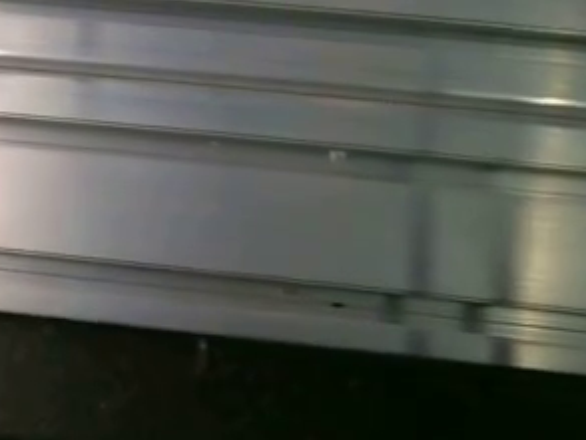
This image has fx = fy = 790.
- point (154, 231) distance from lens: 21.7cm
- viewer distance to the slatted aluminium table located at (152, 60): 21.8cm
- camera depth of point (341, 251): 21.9cm
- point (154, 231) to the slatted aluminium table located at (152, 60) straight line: 4.7cm
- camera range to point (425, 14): 22.4cm
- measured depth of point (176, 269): 21.7cm
